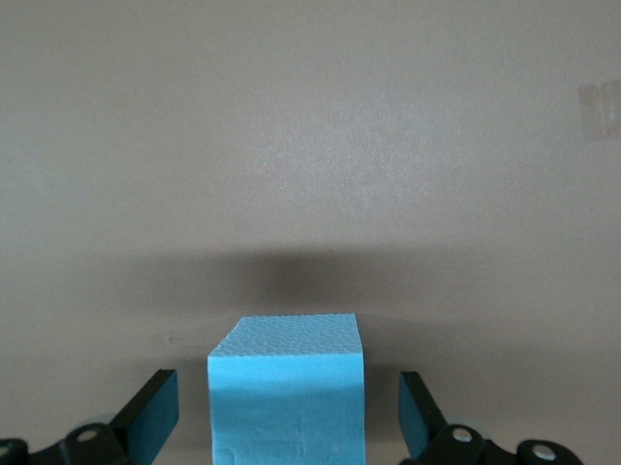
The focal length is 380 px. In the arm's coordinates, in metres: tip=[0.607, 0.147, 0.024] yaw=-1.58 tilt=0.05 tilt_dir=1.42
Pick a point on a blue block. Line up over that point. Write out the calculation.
Blue block: at (287, 373)
Spot straight below the gripper: (289, 378)
Error right in the picture: about 0.004 m
Error up in the picture: about 0.019 m
Picture right, in the arm's axes = (cos(yaw), sin(yaw)) = (cos(-1.58), sin(-1.58)) = (-0.009, -1.000)
Picture up, in the arm's axes = (-sin(yaw), cos(yaw)) = (1.000, -0.009)
Move = error right * picture right + error up * picture up = 0.004 * (-0.009, -1.000) + 0.019 * (1.000, -0.009) = (0.019, -0.004) m
New position = tip + move = (0.607, 0.147) + (0.019, -0.004) = (0.626, 0.143) m
Length of the move = sqrt(0.019^2 + (-0.004)^2) = 0.019 m
Lined up already (within 0.02 m)? 0.019 < 0.02, so yes
